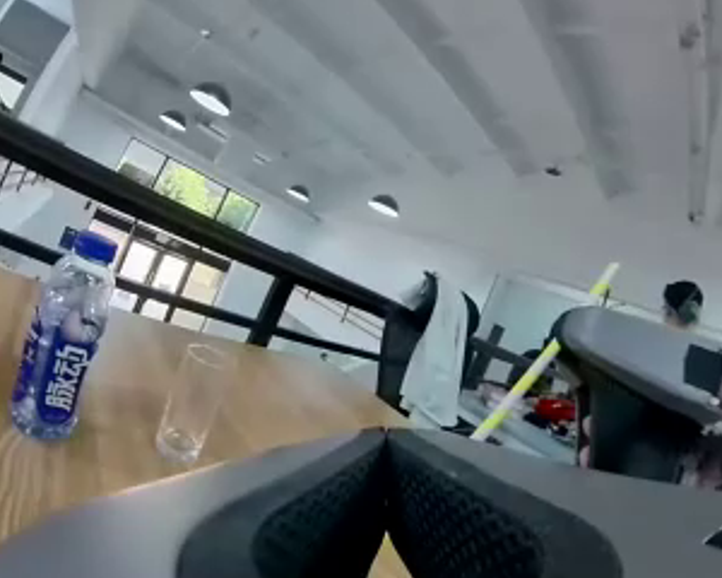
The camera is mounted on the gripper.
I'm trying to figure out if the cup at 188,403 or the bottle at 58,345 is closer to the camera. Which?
The bottle.
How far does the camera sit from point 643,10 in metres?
1.92 m.
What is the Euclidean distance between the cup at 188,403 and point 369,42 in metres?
4.65 m.
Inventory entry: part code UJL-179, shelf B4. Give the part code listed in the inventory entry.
UJL-179
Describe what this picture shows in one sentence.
A gripper camera looks across a wooden table holding a clear plastic bottle with a blue cap and an empty clear glass, in a bright, high-ceilinged room with black railings and hanging lamps.
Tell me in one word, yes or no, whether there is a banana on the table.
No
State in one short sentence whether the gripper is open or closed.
The gripper is closed.
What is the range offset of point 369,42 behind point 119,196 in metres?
3.08 m.
